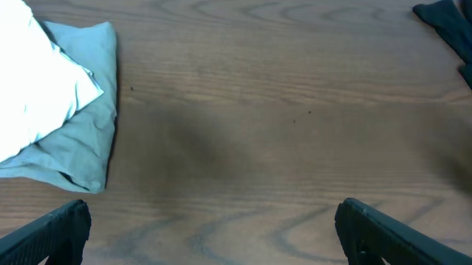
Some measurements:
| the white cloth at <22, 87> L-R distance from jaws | 9.6 in left |
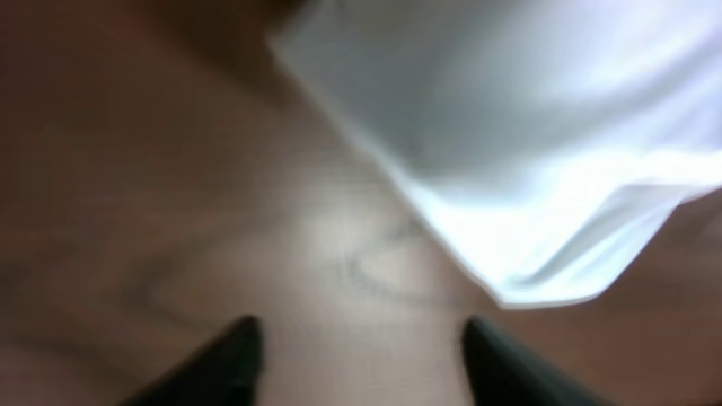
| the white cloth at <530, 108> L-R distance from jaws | 3.2 in right |
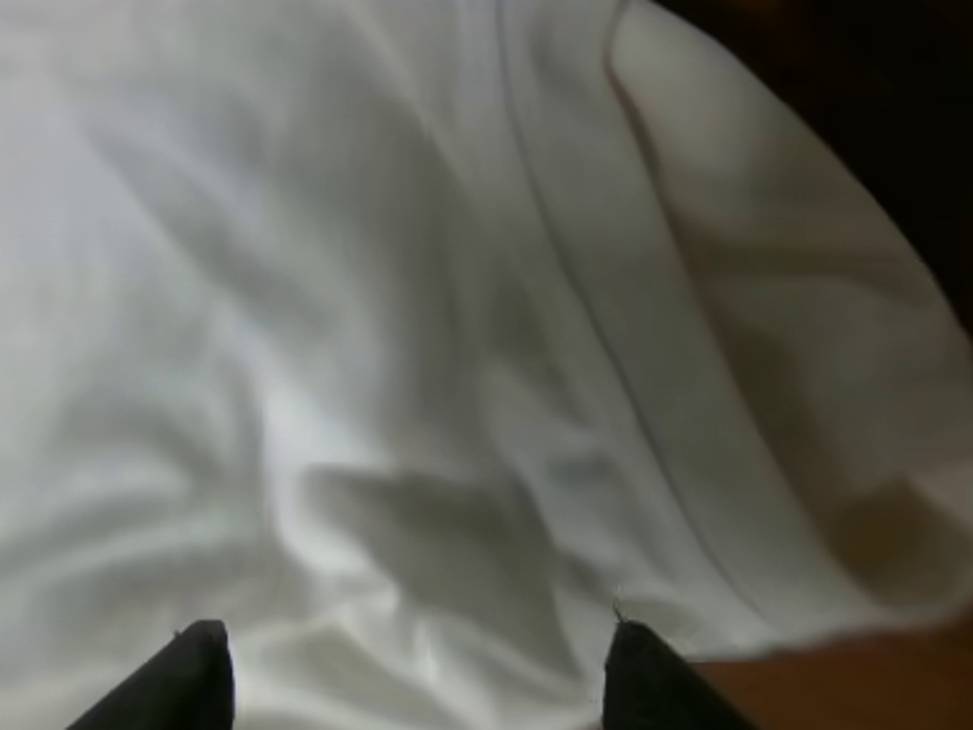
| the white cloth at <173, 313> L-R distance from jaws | 1.8 in left |
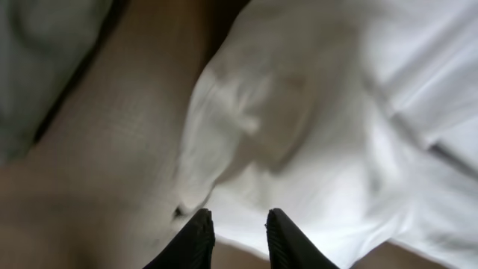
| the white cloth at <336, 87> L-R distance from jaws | 2.6 in right |
